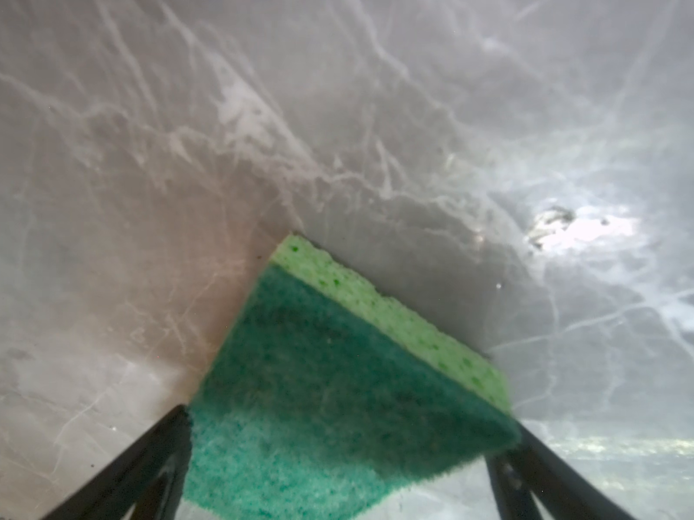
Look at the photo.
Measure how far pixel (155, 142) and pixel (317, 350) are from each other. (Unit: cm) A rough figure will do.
I get 6 centimetres.

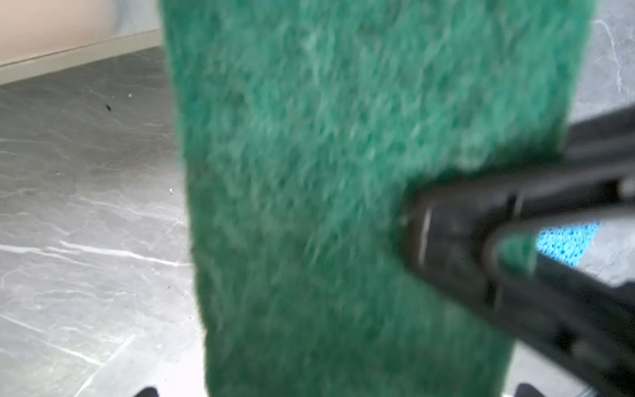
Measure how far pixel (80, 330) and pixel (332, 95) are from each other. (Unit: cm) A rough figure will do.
I get 20 centimetres.

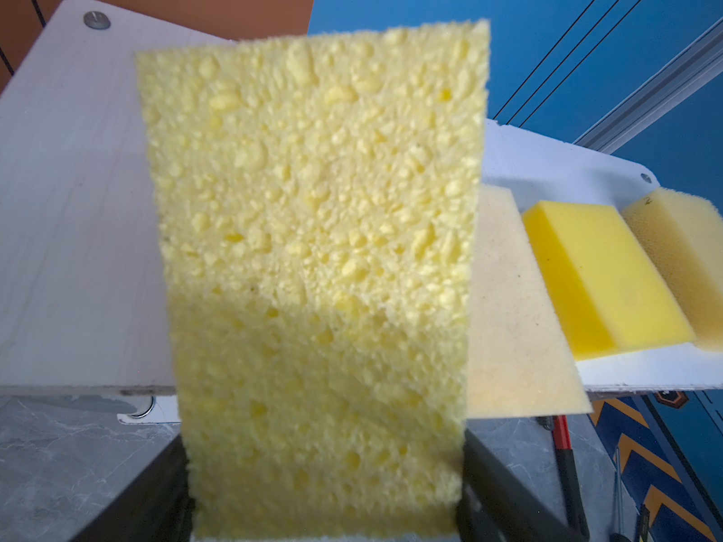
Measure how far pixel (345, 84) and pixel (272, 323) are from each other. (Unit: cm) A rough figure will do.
I get 5 centimetres.

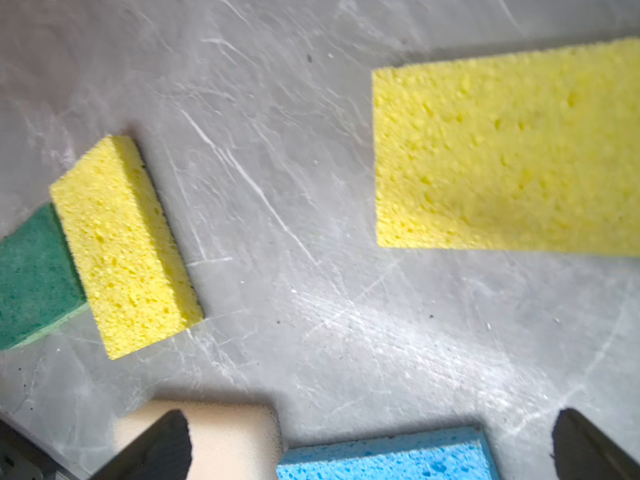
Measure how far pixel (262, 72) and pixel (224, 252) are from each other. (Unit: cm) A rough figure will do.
I get 10 centimetres.

